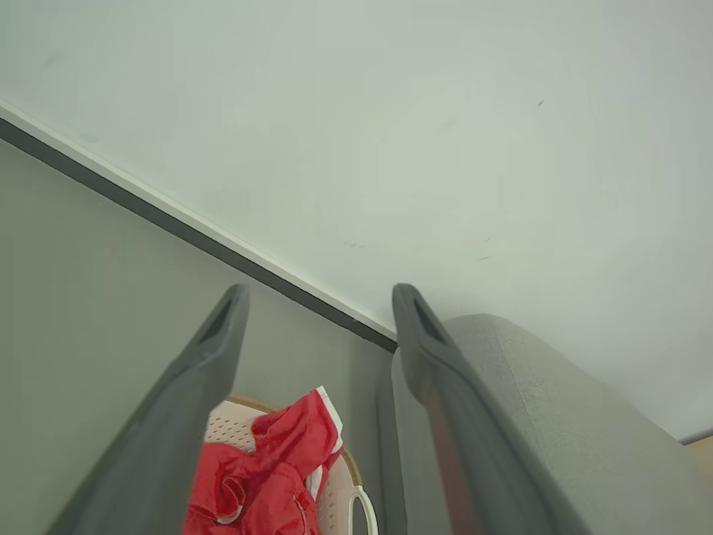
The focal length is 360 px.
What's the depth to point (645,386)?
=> Point (645,386) sits about 109.0 centimeters away.
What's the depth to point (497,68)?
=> Point (497,68) sits about 54.4 centimeters away.
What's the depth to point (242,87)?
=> Point (242,87) sits about 53.0 centimeters away.
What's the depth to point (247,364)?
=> Point (247,364) sits about 62.5 centimeters away.
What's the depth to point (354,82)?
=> Point (354,82) sits about 54.0 centimeters away.
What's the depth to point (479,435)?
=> Point (479,435) sits about 6.7 centimeters away.
